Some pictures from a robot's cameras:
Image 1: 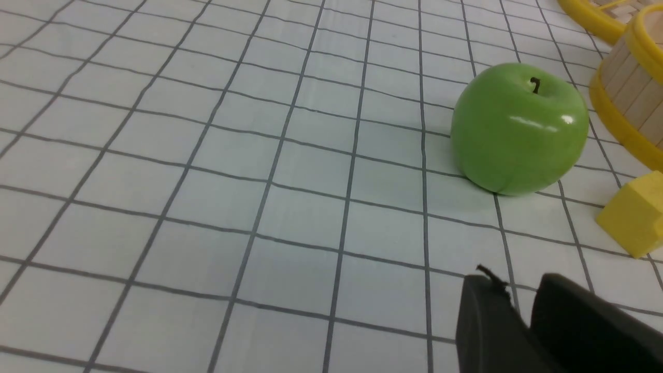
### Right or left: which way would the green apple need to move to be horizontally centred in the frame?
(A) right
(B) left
B

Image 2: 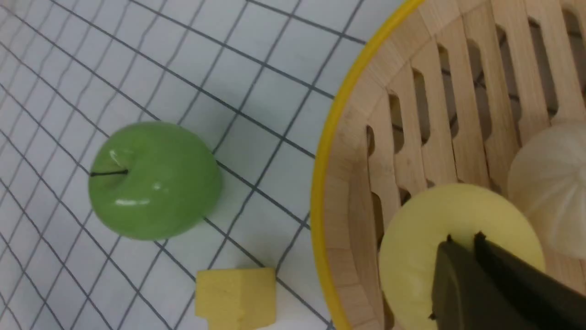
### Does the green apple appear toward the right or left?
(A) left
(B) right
A

